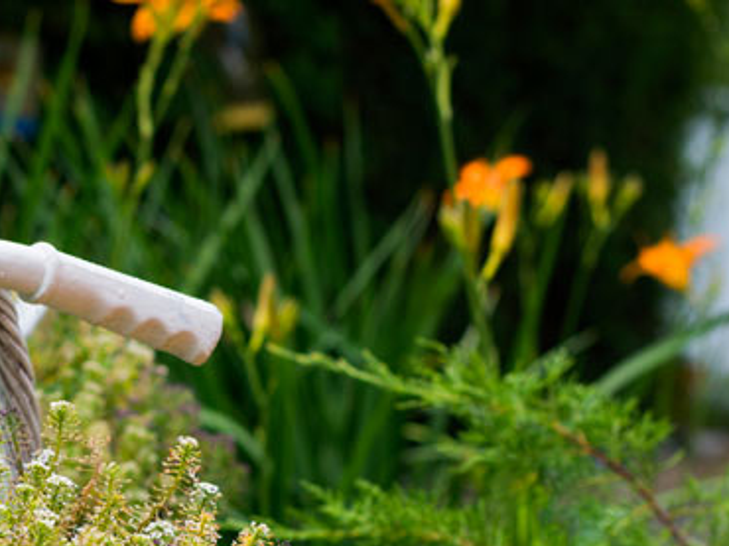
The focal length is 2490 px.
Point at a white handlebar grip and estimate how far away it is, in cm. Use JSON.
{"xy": [129, 306], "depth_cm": 131.1}
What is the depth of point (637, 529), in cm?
173.0
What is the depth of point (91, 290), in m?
1.295
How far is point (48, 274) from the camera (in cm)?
127.2
